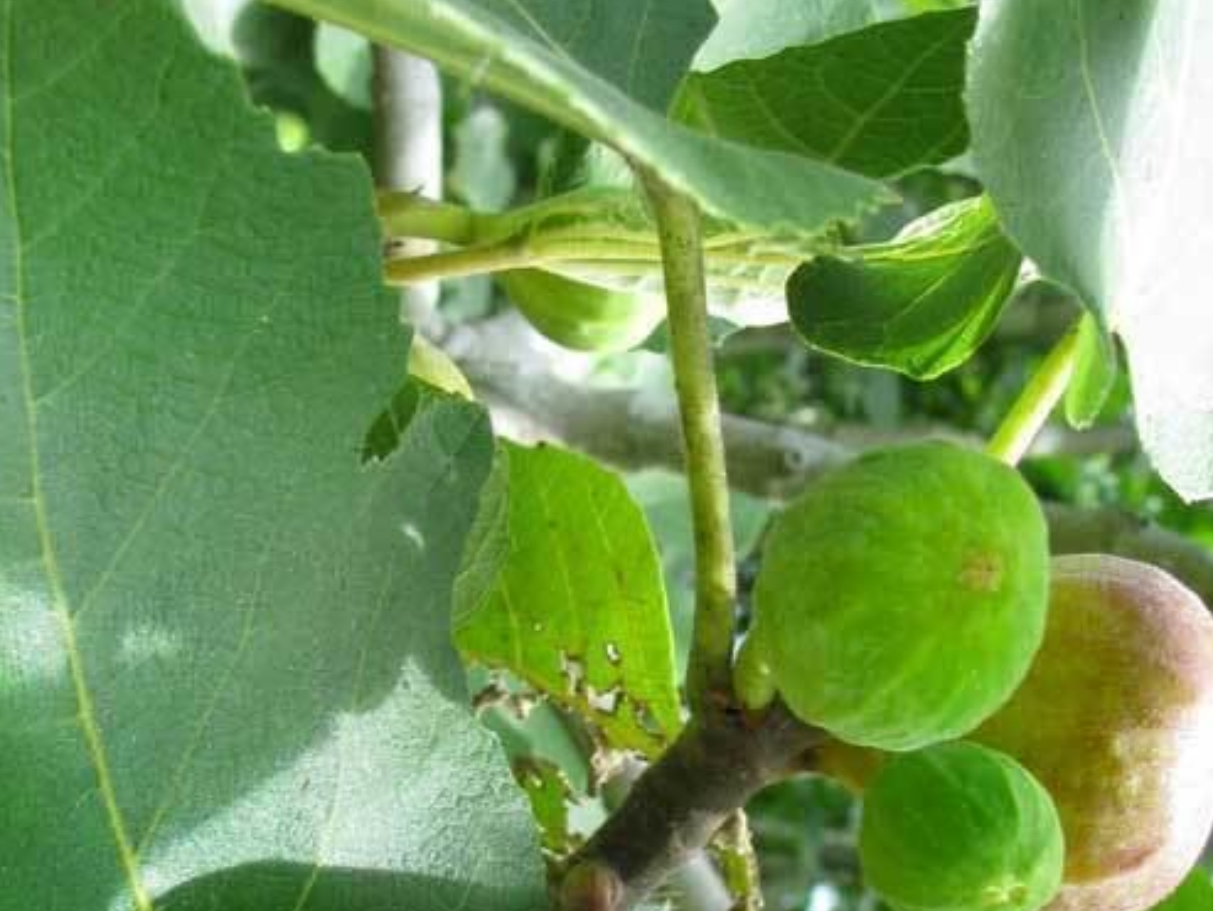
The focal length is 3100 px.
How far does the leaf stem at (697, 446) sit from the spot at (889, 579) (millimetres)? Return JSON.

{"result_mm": 36}

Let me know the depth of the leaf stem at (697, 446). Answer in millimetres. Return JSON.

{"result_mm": 397}

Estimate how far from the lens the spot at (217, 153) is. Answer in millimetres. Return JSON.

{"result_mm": 365}

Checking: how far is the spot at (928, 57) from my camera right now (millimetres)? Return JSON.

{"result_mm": 419}

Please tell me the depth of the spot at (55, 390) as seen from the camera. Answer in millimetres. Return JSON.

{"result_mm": 367}

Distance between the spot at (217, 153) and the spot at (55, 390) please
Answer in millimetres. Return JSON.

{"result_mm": 34}

